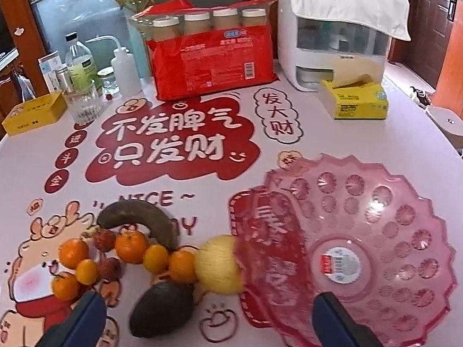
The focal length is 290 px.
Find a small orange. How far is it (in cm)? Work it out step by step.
Pixel: (130, 247)
Edges: (132, 231), (132, 263)
Span in pixels = 263 - 231 = 32 px
Real span ≈ 4.2 cm
Distance = focal length · real span / span in pixels = 290 · 4.2 / 32 = 38.1 cm
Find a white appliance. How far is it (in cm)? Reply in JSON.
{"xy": [340, 21], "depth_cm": 43.7}
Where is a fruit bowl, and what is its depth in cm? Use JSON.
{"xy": [345, 227], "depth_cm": 37.1}
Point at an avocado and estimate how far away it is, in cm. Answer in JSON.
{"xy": [164, 308], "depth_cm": 29.3}
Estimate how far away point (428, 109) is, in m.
1.115
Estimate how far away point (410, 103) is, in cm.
57.7
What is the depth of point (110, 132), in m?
0.584
